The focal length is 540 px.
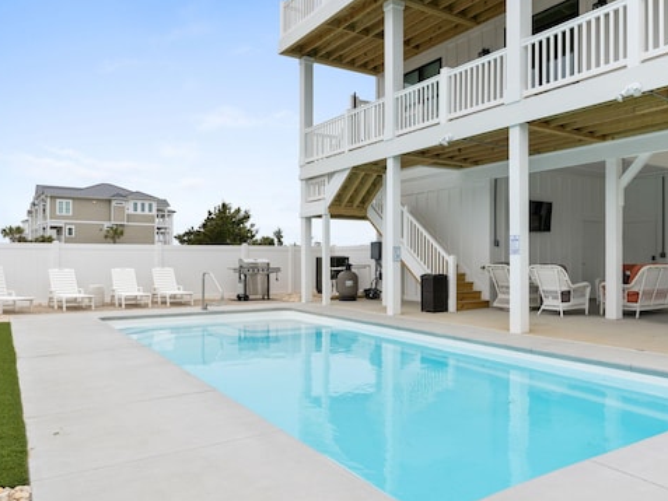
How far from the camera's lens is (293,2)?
13303 mm

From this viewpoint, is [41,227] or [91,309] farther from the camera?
[41,227]

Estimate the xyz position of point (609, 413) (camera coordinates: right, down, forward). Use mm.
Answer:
(2451, 1450, 4719)

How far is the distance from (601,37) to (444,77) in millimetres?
3192

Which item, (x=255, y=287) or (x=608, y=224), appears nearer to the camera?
(x=608, y=224)

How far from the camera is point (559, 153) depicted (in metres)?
10.4

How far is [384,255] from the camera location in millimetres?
11315

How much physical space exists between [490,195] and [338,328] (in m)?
4.85

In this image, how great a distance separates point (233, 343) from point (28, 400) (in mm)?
4547

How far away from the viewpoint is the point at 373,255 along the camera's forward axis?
1424cm

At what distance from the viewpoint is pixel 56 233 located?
132ft

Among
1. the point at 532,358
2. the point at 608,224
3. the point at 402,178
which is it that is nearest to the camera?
the point at 532,358

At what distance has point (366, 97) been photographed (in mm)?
14387

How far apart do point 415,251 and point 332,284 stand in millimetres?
4914

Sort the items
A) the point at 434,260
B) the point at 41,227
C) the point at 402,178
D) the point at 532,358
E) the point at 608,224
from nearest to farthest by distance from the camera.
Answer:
the point at 532,358 → the point at 608,224 → the point at 434,260 → the point at 402,178 → the point at 41,227

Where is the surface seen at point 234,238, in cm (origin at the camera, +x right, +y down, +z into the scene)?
(-654, -79, 3615)

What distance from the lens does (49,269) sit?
44.2ft

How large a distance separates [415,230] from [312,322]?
310 cm

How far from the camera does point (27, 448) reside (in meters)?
3.39

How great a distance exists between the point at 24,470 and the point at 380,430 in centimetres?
251

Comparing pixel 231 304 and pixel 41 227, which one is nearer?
pixel 231 304

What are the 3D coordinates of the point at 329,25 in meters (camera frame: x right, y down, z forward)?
(-0.09, -5.01, 12.04)

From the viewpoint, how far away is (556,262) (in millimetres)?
13479
